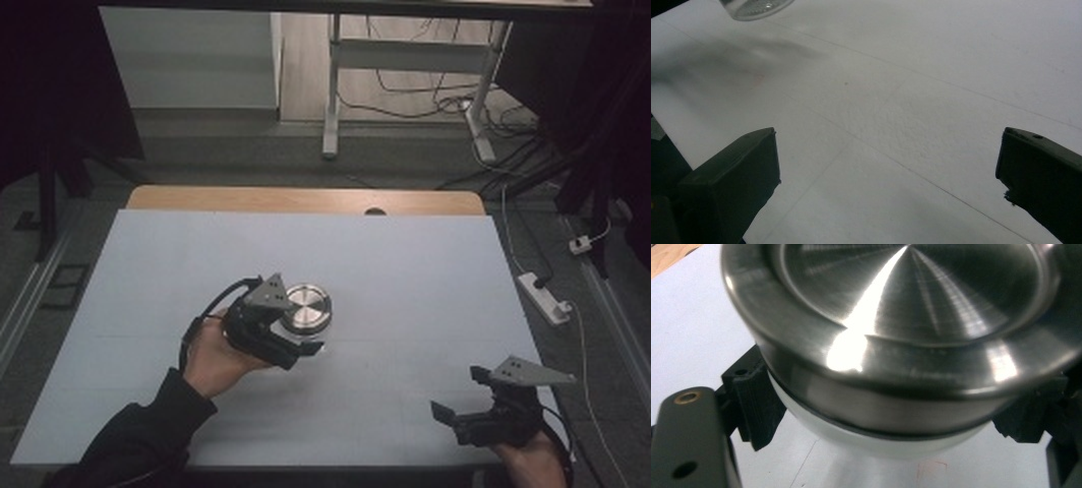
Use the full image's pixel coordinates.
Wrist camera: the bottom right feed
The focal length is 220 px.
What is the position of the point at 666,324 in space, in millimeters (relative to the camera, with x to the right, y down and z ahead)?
(-230, -47, 253)

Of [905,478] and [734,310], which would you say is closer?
[905,478]

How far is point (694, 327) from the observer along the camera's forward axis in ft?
0.826

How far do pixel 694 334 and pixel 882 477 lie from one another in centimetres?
25.2

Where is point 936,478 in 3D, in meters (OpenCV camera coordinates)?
(0.057, 0.091, 0.176)

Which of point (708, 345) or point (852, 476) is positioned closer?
point (852, 476)

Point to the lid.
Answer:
(905, 300)

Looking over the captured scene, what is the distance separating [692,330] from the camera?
0.249 m

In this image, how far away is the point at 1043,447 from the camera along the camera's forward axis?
191mm

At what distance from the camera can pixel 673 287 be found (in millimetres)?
285

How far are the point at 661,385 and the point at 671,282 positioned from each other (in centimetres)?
16.3

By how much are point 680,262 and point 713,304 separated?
112 mm

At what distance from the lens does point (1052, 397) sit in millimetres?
72

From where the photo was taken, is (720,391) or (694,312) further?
(694,312)

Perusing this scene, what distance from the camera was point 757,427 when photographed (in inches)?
3.12

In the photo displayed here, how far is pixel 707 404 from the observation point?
6.6 cm

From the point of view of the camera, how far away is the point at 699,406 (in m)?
0.065

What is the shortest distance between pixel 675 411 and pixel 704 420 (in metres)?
0.010
